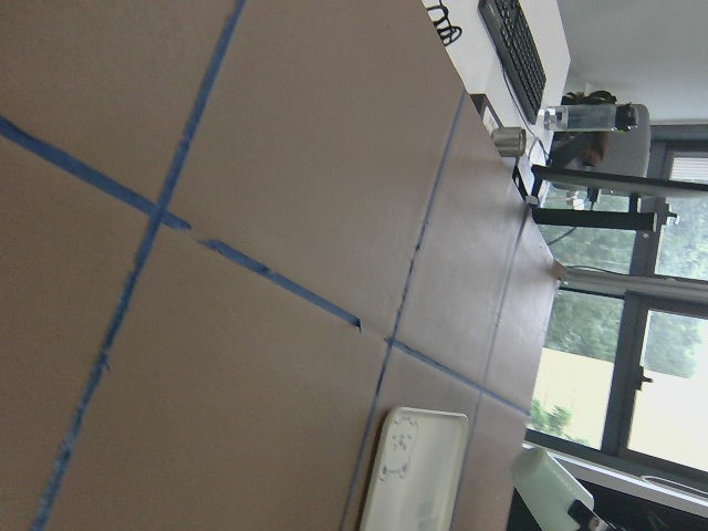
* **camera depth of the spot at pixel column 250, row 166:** 47 cm.
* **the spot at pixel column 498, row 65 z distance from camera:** 104 cm.
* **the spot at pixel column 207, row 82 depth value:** 42 cm.
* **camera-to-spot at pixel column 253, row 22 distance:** 46 cm.
